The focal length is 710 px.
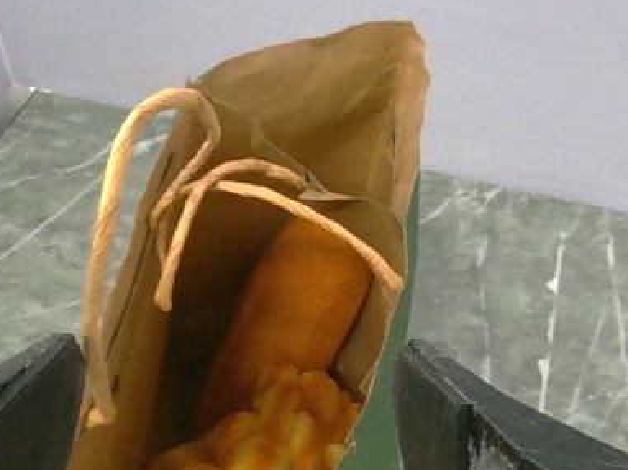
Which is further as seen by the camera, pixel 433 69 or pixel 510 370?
pixel 433 69

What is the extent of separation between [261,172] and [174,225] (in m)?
0.037

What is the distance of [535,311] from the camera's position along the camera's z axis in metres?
0.541

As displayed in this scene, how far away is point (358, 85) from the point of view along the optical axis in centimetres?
32.4

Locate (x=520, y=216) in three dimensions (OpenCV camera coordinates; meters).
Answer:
(0.168, -0.014, 0.598)

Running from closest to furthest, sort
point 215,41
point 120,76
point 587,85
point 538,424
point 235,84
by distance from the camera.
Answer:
point 538,424
point 235,84
point 587,85
point 215,41
point 120,76

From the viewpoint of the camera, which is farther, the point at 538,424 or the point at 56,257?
the point at 56,257

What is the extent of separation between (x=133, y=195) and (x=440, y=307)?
0.274 m

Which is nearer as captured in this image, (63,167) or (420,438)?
(420,438)

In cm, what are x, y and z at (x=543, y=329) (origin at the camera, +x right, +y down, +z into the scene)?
(16.7, 7.0, 53.1)

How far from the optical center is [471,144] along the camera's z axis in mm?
606

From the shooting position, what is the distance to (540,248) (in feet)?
1.898

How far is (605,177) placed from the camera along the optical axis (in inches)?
23.29

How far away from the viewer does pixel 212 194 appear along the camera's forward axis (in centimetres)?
24.9

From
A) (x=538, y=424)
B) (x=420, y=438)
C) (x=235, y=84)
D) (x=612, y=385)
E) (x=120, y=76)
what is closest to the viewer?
(x=538, y=424)

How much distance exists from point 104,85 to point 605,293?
477mm

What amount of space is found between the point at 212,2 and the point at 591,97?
302mm

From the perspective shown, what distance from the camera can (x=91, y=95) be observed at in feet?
2.246

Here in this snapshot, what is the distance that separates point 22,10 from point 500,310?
0.492 m

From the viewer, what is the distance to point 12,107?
2.275 ft

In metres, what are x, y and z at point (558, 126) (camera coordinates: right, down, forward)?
(0.189, -0.084, 0.572)

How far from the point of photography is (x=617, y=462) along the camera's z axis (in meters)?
0.083

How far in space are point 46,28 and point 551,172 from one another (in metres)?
0.464
